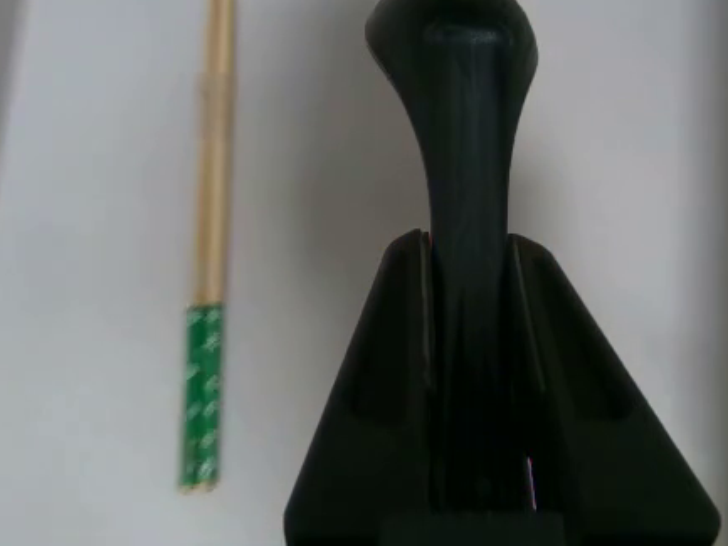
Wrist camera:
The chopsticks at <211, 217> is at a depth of 25.3 centimeters.
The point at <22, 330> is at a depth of 25.2 centimeters.
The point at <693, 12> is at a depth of 24.9 centimeters.
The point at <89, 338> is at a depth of 25.2 centimeters.
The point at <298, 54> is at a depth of 26.5 centimeters.
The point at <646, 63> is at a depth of 25.0 centimeters.
